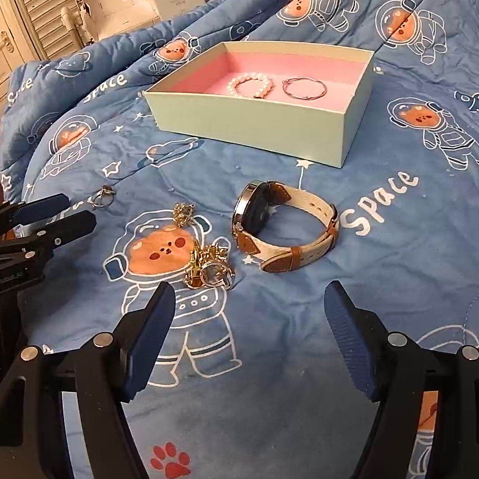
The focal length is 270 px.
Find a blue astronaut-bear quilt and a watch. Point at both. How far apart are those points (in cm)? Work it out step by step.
Blue astronaut-bear quilt: at (467, 192), depth ~ 15.9 cm
Watch: at (252, 206), depth ~ 16.2 cm
Gap in the image plane ~ 16.5 cm
Depth gap = 16.2 - 15.9 = 0.3 cm
Total distance = sqrt(gap in the image plane**2 + depth gap**2) = sqrt(16.5**2 + 0.3**2) = 16.5 cm
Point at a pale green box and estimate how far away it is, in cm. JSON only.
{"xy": [294, 130], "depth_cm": 19.2}
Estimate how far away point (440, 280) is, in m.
0.13
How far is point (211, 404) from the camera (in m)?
0.11
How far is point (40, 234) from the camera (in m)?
0.14
